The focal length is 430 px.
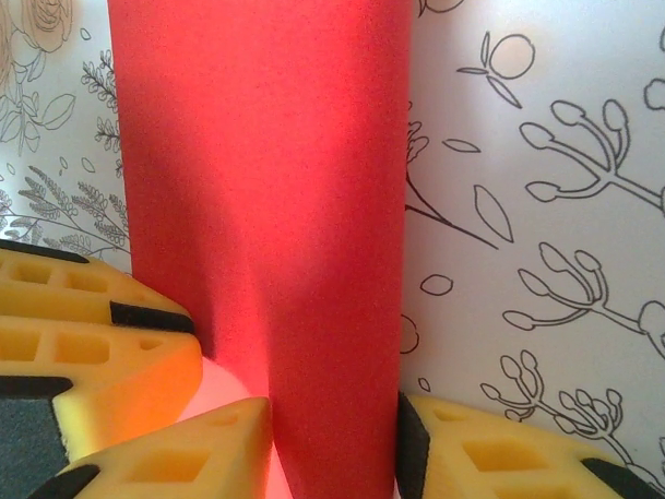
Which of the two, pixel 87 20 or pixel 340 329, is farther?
pixel 87 20

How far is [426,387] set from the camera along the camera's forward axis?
3.46 inches

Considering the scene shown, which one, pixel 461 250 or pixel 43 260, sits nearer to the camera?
pixel 461 250

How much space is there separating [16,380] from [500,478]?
0.080m

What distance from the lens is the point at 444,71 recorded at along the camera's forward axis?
75 mm

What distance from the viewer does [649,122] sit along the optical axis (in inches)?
2.44

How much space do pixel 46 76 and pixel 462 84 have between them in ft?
0.424

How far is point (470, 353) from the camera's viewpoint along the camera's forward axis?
3.23 inches

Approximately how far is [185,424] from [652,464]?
0.080 meters

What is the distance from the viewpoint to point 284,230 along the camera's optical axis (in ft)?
0.288

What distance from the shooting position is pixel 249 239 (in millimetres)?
96

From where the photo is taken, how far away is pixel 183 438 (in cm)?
7.1

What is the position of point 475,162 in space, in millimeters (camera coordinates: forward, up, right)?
(75, 15, 25)

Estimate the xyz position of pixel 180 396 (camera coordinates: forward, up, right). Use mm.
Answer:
(103, -36, -37)

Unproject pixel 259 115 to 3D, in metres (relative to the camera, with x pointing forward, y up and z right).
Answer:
(0.088, 0.028, -0.015)

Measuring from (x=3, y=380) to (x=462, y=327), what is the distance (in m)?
0.082

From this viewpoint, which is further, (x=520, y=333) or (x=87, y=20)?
(x=87, y=20)

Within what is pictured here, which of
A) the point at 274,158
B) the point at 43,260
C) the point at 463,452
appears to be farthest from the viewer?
the point at 43,260

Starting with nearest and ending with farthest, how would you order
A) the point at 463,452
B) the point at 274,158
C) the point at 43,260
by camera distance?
1. the point at 463,452
2. the point at 274,158
3. the point at 43,260

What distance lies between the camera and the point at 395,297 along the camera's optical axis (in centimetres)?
8.2

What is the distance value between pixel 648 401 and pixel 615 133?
1.71 inches

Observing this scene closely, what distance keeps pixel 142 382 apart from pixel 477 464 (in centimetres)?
6.7

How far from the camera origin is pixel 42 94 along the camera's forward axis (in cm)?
13.5
